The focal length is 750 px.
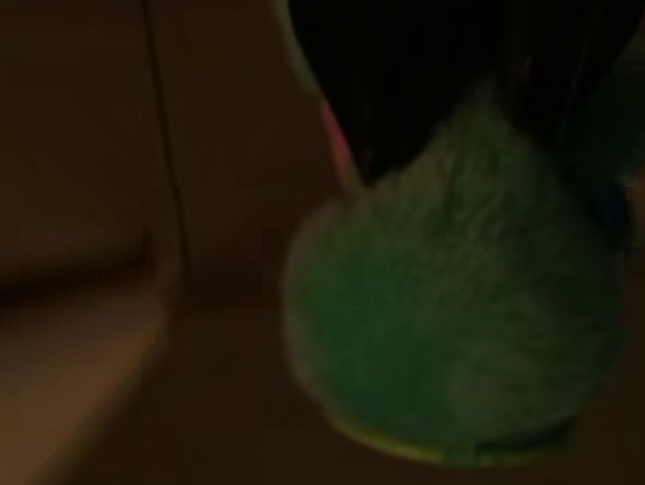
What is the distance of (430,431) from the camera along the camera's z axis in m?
0.097

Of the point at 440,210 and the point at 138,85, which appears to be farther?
the point at 138,85

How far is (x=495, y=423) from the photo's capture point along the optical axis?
3.55 inches

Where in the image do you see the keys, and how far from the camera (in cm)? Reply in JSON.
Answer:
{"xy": [451, 299], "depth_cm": 8.6}

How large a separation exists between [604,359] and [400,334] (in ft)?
0.083

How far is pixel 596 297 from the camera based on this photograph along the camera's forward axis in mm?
78

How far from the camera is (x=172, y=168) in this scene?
0.728 m

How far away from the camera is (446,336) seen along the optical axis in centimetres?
8.9

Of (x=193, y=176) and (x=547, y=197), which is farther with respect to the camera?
(x=193, y=176)

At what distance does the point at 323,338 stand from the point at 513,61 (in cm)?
4.3

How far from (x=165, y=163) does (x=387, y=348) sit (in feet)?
2.157

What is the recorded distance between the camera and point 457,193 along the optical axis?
8.4cm

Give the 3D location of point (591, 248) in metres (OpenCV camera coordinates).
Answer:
(0.028, 0.001, 0.077)

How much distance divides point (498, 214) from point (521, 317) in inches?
0.47

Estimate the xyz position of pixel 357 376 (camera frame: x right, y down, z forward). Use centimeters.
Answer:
(0.5, 1.8, 10.0)

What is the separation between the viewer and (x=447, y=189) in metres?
0.084

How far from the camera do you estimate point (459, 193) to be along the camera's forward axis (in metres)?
0.084
